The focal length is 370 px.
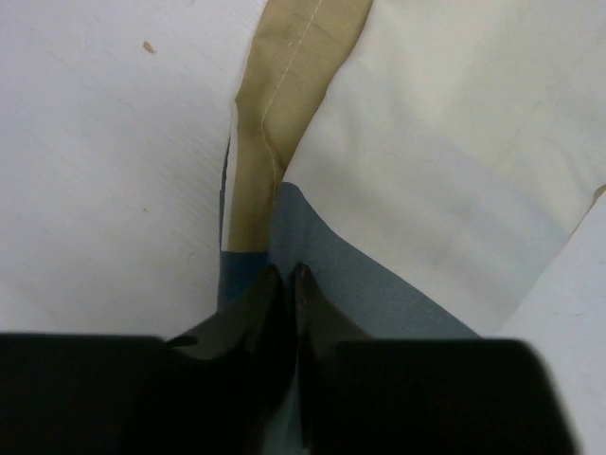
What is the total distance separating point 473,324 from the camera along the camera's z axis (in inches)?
7.72

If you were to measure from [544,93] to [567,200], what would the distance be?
0.173ft

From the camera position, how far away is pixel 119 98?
17.9cm

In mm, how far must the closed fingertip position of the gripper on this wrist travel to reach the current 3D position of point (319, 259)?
33

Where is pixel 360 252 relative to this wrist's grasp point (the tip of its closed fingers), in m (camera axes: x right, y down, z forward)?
(0.034, -0.007, 0.033)

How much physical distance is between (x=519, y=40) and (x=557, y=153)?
0.179ft

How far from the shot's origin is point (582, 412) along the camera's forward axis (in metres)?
0.210

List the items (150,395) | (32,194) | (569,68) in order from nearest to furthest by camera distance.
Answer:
(150,395) < (569,68) < (32,194)

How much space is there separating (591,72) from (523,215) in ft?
0.224

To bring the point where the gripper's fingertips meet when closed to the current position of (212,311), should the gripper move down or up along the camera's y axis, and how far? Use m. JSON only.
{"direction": "down", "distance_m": 0.027}

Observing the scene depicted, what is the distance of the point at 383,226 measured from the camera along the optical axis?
180 mm

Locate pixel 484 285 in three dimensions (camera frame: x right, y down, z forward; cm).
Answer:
(9.4, 2.7, 19.1)

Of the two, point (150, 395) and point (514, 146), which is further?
point (514, 146)

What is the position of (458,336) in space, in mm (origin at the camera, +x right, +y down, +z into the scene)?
(82, 55, 194)

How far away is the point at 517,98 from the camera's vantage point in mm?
168

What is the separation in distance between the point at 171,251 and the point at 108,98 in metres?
0.082

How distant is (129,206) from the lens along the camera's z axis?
192mm

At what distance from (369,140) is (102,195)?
13.8 cm

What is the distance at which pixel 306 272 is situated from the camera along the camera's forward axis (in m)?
0.135

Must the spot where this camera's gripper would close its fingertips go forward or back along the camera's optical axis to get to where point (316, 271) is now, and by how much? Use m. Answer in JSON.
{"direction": "forward", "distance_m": 0.029}

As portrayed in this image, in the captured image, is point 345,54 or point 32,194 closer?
point 345,54

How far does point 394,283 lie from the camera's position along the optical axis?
0.611 ft

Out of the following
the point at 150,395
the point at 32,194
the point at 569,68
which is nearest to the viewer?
the point at 150,395

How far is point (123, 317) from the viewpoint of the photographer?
8.22 inches

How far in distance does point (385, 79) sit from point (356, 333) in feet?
0.405

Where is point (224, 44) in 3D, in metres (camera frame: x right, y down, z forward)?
(-0.036, -0.088, 0.171)

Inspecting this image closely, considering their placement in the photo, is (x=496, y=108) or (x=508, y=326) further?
(x=508, y=326)
